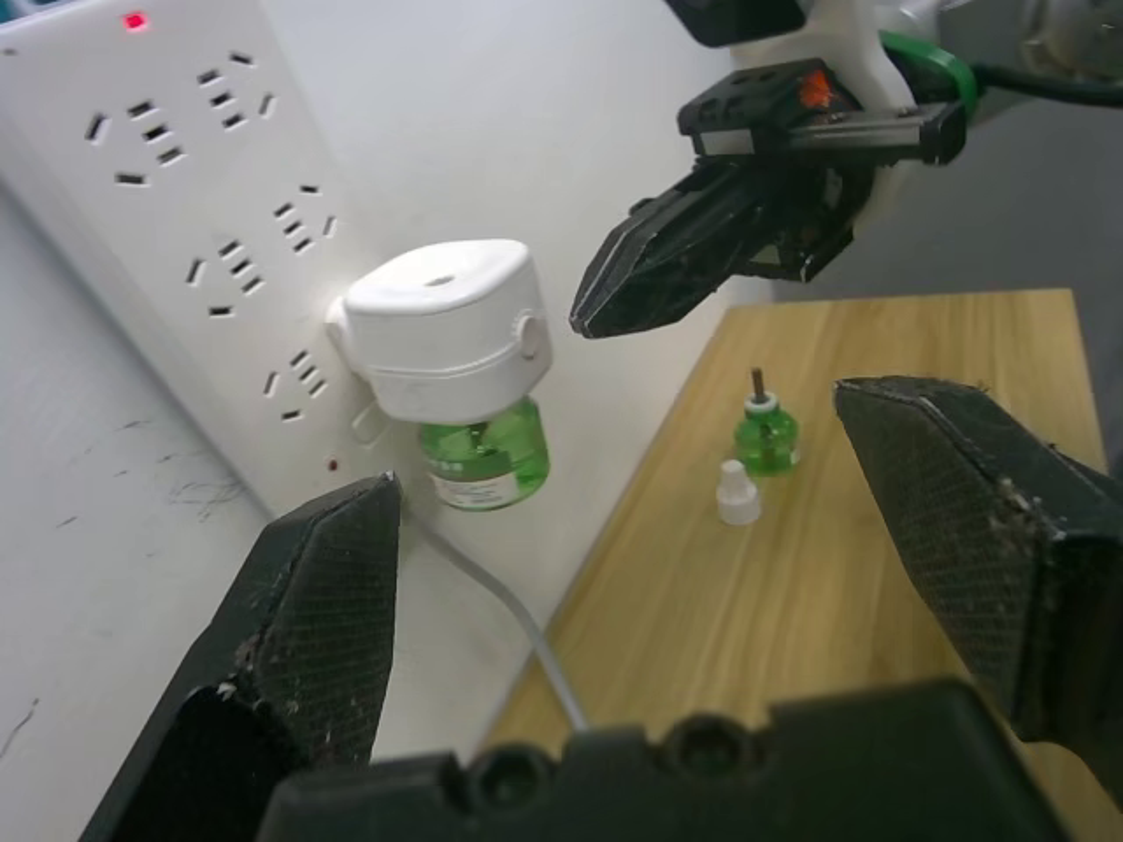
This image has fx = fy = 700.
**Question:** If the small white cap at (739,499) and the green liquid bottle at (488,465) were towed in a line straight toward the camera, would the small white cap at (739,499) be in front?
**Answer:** no

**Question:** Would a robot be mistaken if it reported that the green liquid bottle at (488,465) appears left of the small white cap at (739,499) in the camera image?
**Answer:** no

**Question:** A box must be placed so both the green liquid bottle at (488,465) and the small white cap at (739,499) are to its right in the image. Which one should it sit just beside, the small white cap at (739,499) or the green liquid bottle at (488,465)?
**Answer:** the green liquid bottle

